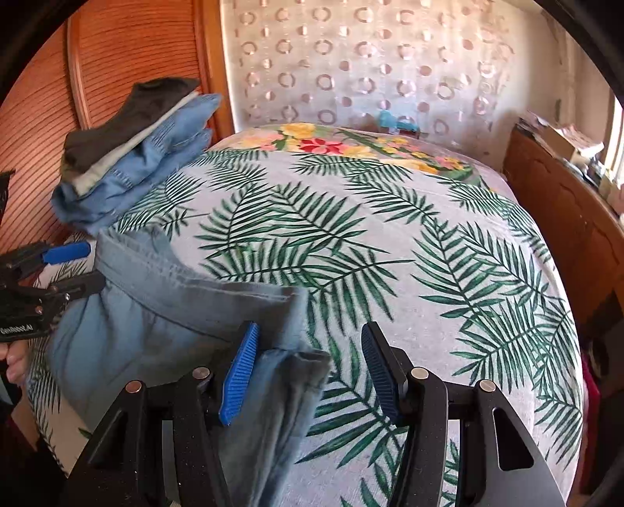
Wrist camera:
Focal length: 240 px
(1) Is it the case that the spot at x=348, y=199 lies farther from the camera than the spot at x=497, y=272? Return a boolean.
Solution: true
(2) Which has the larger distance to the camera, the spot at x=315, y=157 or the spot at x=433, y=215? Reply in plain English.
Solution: The spot at x=315, y=157 sits farther back.
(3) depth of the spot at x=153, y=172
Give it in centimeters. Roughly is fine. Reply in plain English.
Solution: Estimated at 29cm.
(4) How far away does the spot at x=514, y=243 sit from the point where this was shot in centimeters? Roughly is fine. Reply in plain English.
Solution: I'd estimate 22cm.
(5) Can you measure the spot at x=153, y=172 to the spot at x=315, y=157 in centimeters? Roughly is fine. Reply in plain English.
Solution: That's roughly 25cm.
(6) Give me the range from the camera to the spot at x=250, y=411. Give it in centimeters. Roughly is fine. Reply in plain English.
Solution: 11cm.
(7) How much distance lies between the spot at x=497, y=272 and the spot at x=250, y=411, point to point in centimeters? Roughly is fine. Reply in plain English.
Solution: Close to 25cm.
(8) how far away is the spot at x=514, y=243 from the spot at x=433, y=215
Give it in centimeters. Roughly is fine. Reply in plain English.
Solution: 12cm
